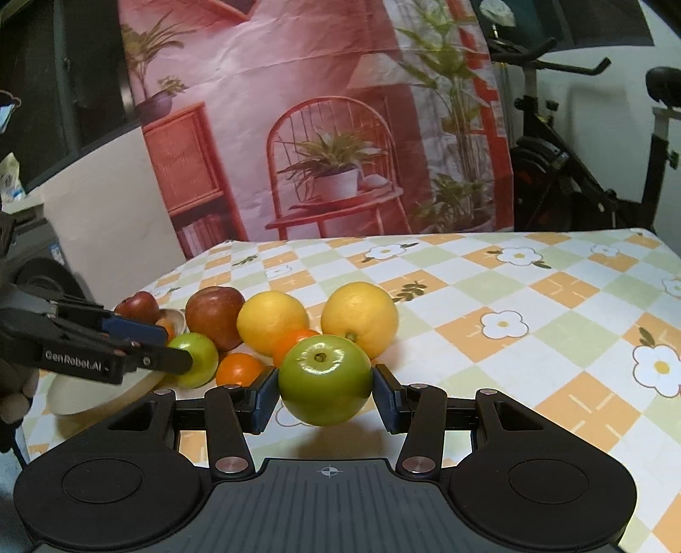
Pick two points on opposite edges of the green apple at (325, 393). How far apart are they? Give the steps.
True span ~ 4.0 cm
Edges: (325, 334), (325, 426)
Span in the image = 426 - 334 = 92 px
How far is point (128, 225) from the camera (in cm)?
111.3
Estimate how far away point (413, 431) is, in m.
0.07
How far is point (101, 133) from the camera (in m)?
1.03
